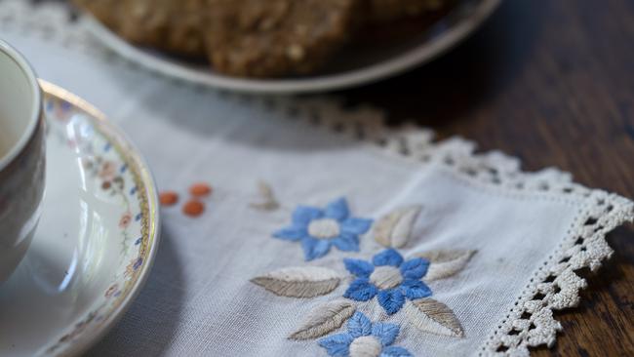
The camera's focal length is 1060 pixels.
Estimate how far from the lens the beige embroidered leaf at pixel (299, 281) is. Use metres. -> roughly 0.326 metres
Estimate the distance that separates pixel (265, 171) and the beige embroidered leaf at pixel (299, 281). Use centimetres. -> roughly 6.1 centimetres
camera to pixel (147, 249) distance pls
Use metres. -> roughly 0.305 metres
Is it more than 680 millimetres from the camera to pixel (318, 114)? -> no
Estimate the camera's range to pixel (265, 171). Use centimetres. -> roughly 37.5 centimetres
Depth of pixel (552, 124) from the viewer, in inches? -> roughly 15.0 inches
